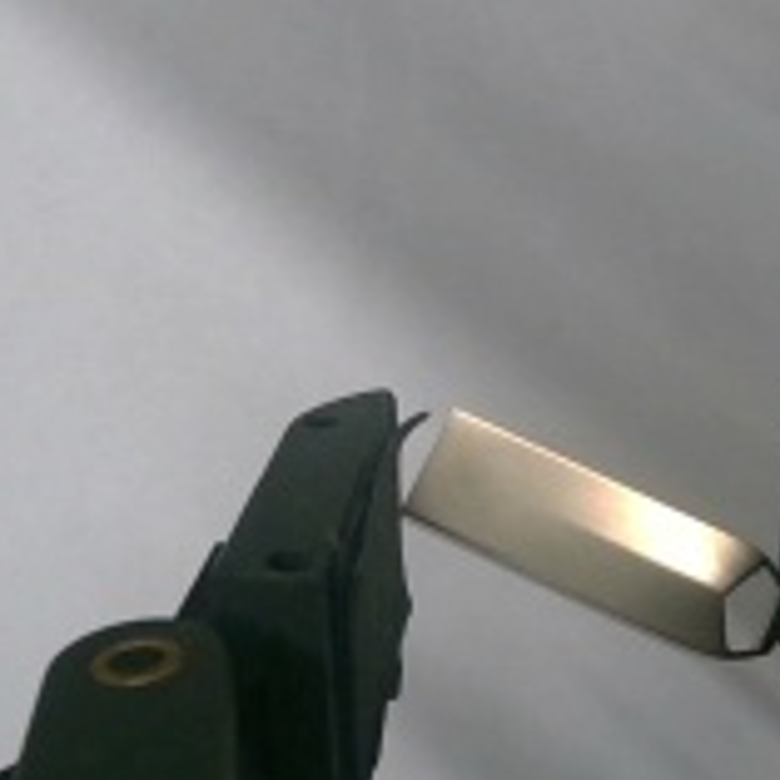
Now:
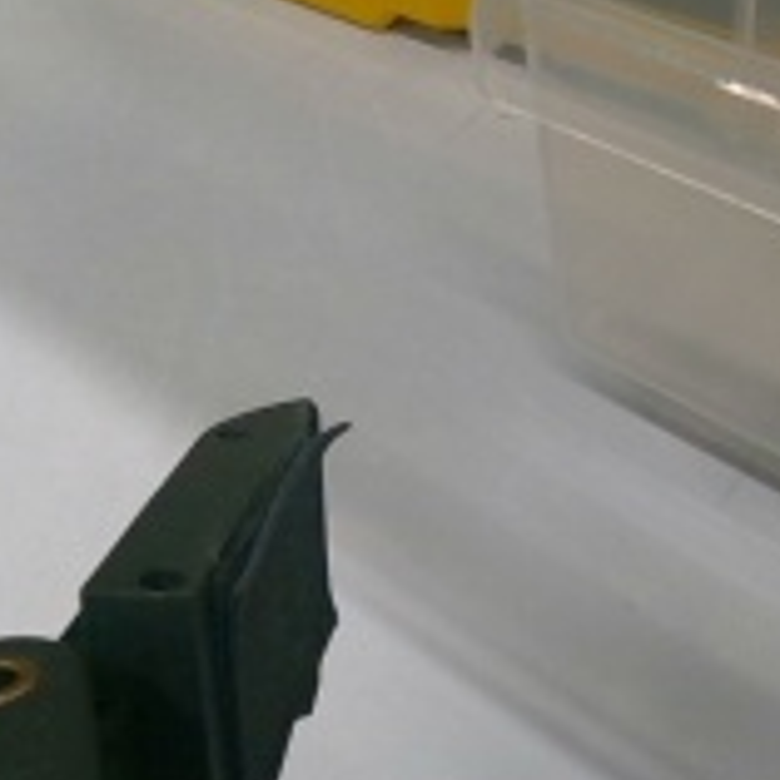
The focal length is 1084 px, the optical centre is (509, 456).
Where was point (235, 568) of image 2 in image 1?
on the gripper
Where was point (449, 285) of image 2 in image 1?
[736, 92]
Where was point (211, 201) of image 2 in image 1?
out of view
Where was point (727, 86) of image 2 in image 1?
out of view
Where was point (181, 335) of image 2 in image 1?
[364, 144]
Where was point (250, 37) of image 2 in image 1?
out of view
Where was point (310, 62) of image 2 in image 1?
out of view
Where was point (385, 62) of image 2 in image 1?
out of view
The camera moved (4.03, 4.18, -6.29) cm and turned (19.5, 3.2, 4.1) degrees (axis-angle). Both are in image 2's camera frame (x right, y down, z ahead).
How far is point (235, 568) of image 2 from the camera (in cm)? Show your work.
Match in image 1: it moves with the camera, so can't triangulate
Estimated depth ≈ 7.8 cm
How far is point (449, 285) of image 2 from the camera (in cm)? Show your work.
Match in image 1: (736, 92)
Lens distortion: small
With the camera's turn undone = (736, 92) rotated by (-19.5, -3.2, -4.1) degrees = (651, 463)
Parallax in x = 651 - 449 = 202 px
Pixels from centre = 651 - 509 = 142 px
Depth = (focal length × move right - pixels from centre × move ahead) / parallax = (1084 × 4.03 - 142 × (-6.29)) / 202 = (4368.52 - (-893.18)) / 202 = 5261.7 / 202 = 26.0 cm
